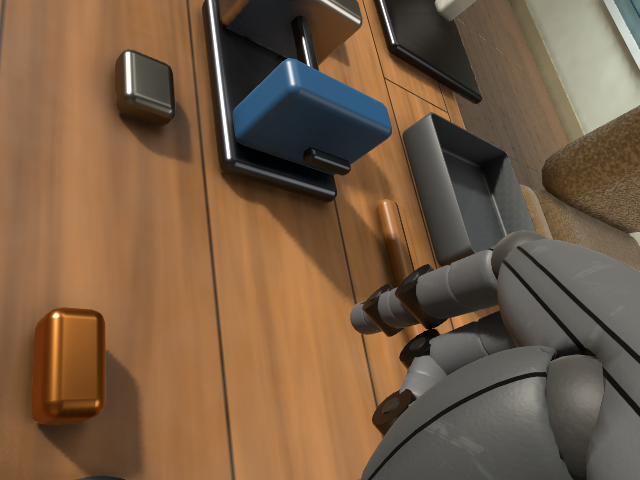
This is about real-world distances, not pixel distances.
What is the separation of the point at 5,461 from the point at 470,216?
55.6cm

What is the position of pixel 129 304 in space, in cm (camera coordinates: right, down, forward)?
(-11.3, 3.8, 32.3)

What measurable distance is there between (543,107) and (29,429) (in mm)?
4921

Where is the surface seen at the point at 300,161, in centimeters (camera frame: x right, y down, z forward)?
(-1.6, -6.5, 44.9)

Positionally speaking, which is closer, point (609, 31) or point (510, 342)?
point (510, 342)

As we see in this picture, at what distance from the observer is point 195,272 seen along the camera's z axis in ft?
1.20

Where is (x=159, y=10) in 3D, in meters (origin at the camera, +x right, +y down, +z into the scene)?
(-0.132, -0.189, 0.450)

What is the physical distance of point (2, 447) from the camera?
25.1 cm

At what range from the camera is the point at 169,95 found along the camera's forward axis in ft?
1.27

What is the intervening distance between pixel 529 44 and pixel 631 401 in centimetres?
571.8

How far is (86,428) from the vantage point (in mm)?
279

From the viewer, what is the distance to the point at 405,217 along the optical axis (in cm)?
54.4

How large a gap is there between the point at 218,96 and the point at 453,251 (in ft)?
0.94

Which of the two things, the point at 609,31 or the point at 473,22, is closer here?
the point at 473,22

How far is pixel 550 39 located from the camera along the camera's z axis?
197.83 inches

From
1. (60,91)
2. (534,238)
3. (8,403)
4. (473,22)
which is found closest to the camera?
(534,238)

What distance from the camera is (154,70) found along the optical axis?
1.267 ft

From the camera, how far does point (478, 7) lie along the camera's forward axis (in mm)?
4502

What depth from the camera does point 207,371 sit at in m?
0.34

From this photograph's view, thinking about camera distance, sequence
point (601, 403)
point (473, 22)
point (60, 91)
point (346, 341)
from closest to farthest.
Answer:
1. point (601, 403)
2. point (60, 91)
3. point (346, 341)
4. point (473, 22)

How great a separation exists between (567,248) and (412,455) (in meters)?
0.05

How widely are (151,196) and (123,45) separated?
0.415 ft
